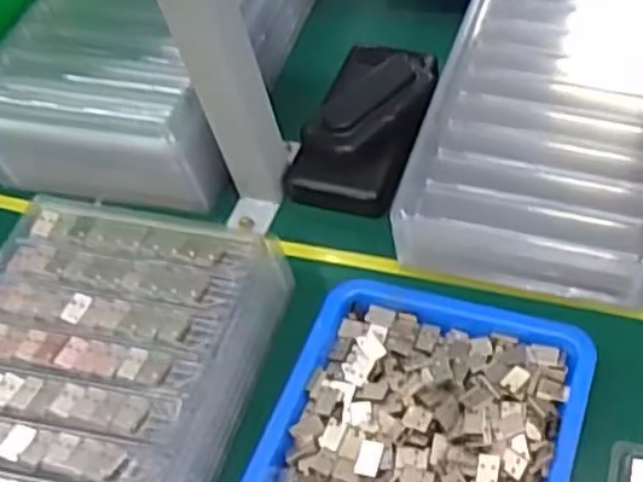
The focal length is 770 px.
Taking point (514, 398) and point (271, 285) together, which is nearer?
point (514, 398)

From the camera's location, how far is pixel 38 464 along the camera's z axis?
438 mm

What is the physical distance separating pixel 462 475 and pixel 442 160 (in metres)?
0.211

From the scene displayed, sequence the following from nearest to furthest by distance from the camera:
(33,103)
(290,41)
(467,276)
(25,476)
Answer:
(25,476) < (467,276) < (33,103) < (290,41)

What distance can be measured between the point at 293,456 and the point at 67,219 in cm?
22.1

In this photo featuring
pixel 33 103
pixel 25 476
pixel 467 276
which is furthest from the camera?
pixel 33 103

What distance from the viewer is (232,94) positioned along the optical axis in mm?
510

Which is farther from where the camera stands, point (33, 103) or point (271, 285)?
point (33, 103)

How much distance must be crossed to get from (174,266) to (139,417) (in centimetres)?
10.1

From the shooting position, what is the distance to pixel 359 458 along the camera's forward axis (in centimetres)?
42.6

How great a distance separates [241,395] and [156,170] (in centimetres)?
23.1

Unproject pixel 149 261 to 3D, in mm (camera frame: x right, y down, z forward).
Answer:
(-101, 14, 512)

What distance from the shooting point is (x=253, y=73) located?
514mm

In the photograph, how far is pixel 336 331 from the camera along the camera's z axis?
0.490m

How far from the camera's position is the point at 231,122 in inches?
20.80

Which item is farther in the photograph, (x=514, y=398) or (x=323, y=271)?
(x=323, y=271)

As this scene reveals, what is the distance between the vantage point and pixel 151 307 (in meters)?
0.488

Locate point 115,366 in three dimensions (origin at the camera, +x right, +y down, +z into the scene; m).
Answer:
(-0.112, 0.072, 0.467)

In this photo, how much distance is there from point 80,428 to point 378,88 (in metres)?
0.302

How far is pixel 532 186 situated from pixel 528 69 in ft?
0.368

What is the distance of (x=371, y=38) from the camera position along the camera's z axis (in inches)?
28.09

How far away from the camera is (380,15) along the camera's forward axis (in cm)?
72.6

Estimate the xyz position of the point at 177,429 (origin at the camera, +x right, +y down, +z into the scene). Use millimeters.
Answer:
(-76, 104, 443)
